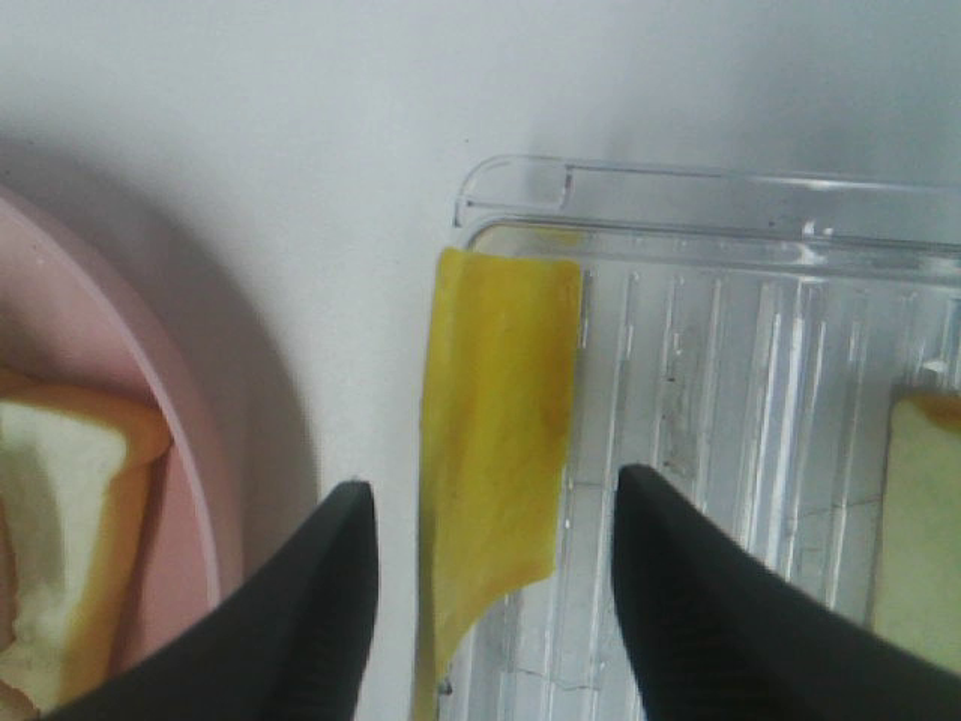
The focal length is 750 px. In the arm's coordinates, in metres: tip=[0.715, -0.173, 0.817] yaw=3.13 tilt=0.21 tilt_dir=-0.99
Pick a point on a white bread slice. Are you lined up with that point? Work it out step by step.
White bread slice: pixel (78, 449)
Where the gripper would land: (494, 465)
Gap right in the picture ≈ -0.100 m
Gap up in the picture ≈ -0.008 m, ignoring height (the point only appears above the landing spot because of the viewpoint)
Picture right, in the arm's axes = (cos(yaw), sin(yaw)) = (cos(3.13), sin(3.13)) = (-1.000, 0.012)
Picture up, in the arm's axes = (-sin(yaw), cos(yaw)) = (-0.012, -1.000)
Move = gap right · picture right + gap up · picture up = -0.100 · (-1.000, 0.012) + (-0.008) · (-0.012, -1.000) = (0.100, 0.007) m
Target = tip + move = (0.715, -0.173) + (0.100, 0.007) = (0.815, -0.166) m
Distance to move = √(0.100² + 0.007²) = 0.100 m
Lined up (within 0.02 m)? 0.100 ≥ 0.02, so no
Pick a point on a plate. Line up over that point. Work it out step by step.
Plate: pixel (75, 326)
Where the gripper would land: (494, 465)
Gap right in the picture ≈ -0.109 m
Gap up in the picture ≈ 0.018 m
Picture right, in the arm's axes = (cos(yaw), sin(yaw)) = (cos(3.13), sin(3.13)) = (-1.000, 0.012)
Picture up, in the arm's axes = (-sin(yaw), cos(yaw)) = (-0.012, -1.000)
Move = gap right · picture right + gap up · picture up = -0.109 · (-1.000, 0.012) + 0.018 · (-0.012, -1.000) = (0.109, -0.019) m
Target = tip + move = (0.715, -0.173) + (0.109, -0.019) = (0.824, -0.192) m
Distance to move = √(0.109² + (-0.019)²) = 0.111 m
Lined up already (within 0.02 m)? 0.111 ≥ 0.02, so no
